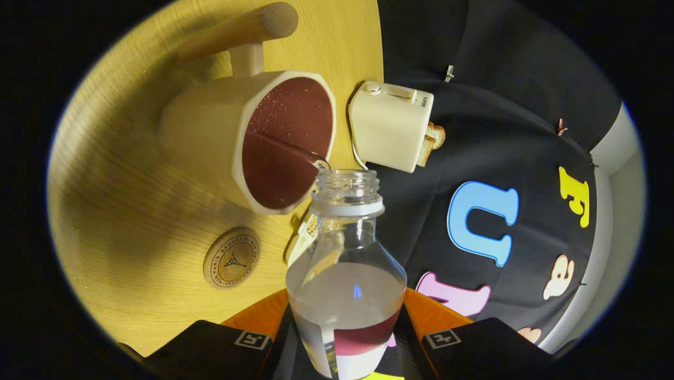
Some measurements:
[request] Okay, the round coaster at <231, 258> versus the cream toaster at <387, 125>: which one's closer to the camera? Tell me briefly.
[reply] The nearer one is the round coaster.
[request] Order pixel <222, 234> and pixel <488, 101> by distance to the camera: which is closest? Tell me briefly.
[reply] pixel <222, 234>
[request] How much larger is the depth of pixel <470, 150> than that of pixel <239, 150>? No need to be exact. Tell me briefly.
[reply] 0.61 m more distance.
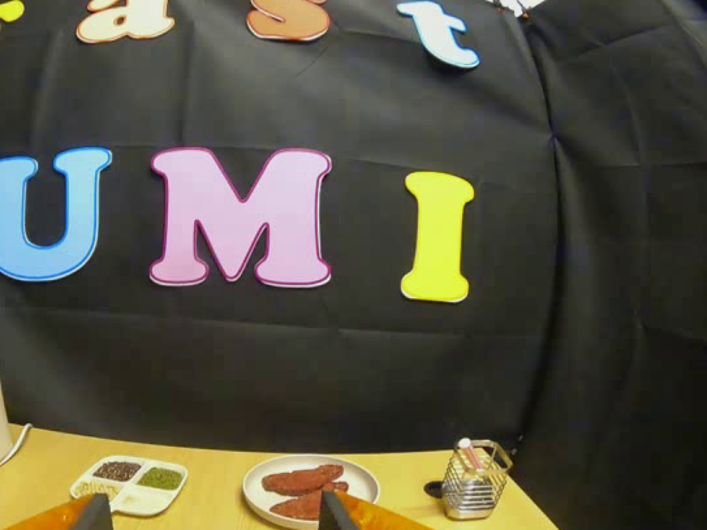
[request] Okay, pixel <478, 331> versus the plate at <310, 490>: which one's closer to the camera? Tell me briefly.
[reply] The nearer one is the plate at <310, 490>.
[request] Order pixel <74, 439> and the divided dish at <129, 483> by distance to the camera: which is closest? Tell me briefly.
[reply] the divided dish at <129, 483>
